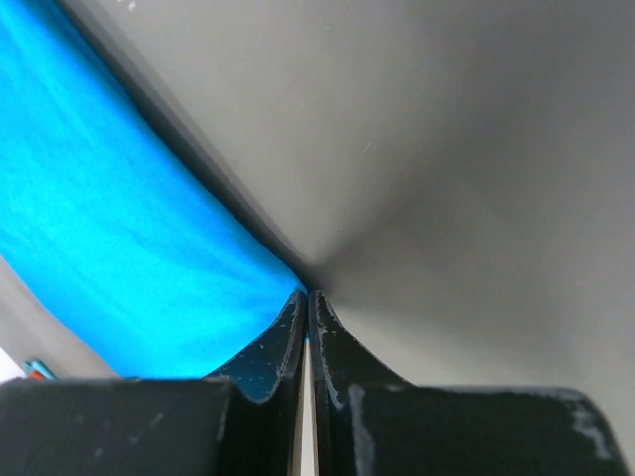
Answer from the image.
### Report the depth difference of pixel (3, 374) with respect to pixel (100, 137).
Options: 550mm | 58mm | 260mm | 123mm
550mm

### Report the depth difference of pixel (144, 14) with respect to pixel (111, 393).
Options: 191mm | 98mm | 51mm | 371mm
98mm

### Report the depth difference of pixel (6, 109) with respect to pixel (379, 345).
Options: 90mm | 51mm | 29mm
29mm

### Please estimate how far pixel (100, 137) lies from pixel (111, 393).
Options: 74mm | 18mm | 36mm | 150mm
150mm

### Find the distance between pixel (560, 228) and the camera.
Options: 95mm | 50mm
95mm

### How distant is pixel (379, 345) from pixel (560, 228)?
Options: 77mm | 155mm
77mm

